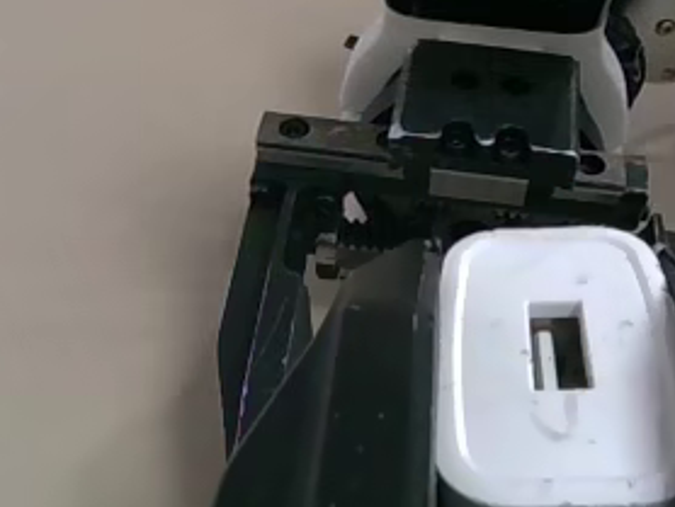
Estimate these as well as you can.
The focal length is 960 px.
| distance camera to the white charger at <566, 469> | 73 millimeters |
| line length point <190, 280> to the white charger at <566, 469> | 161 millimeters |
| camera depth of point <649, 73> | 268 millimeters |
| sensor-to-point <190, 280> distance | 225 millimeters |
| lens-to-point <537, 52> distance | 202 millimeters |
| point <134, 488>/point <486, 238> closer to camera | point <486, 238> |
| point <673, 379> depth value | 78 millimeters |
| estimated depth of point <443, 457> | 76 millimeters |
